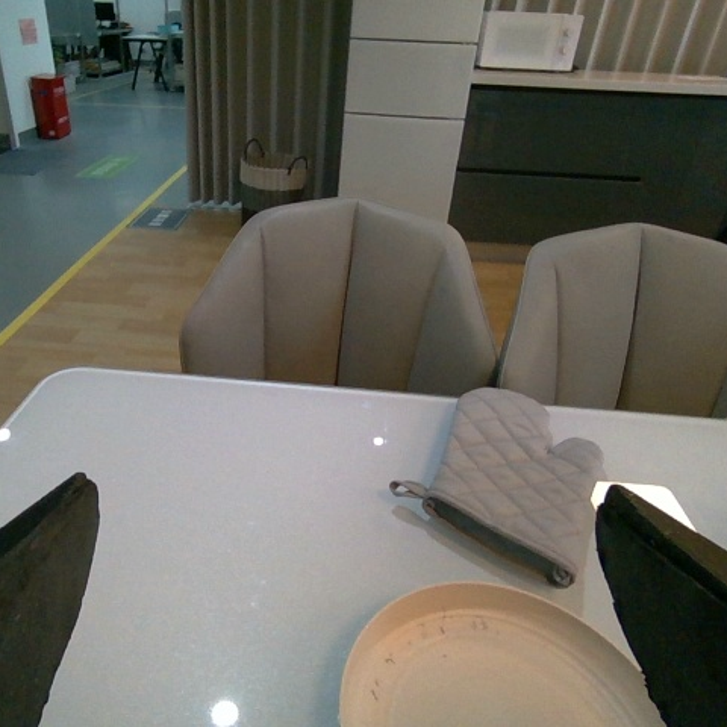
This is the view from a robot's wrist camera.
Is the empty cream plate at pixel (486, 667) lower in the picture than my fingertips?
Yes.
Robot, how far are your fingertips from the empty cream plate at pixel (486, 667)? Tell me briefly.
The empty cream plate at pixel (486, 667) is 40.7 cm away.
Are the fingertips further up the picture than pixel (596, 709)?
Yes.
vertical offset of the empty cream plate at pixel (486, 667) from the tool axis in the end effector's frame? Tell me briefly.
Go 33.2 cm down.
